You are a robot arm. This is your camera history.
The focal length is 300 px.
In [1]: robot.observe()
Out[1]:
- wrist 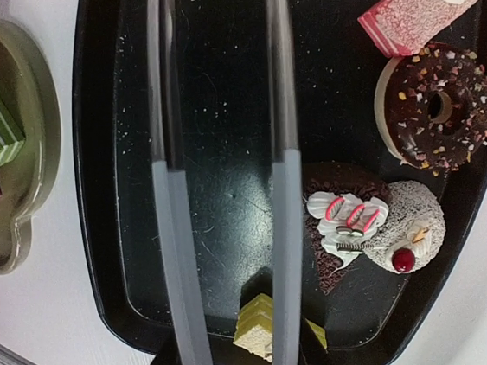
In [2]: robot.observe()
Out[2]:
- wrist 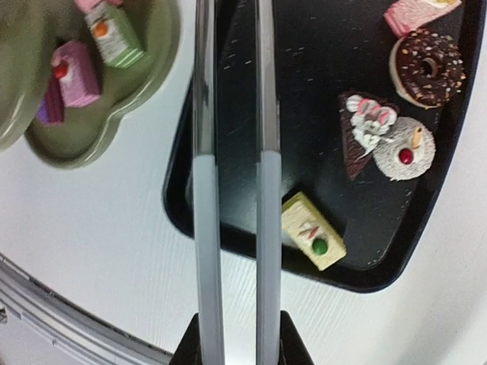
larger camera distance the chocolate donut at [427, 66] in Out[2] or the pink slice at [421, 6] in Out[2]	The chocolate donut.
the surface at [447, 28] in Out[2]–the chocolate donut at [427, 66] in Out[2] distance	5.6 cm.
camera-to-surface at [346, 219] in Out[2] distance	26.9 cm.
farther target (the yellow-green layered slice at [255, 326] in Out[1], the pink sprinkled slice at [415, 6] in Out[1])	The yellow-green layered slice.
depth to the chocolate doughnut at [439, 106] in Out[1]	13.5 cm.
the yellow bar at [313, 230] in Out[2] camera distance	23.7 cm.
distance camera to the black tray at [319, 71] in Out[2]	24.5 cm.
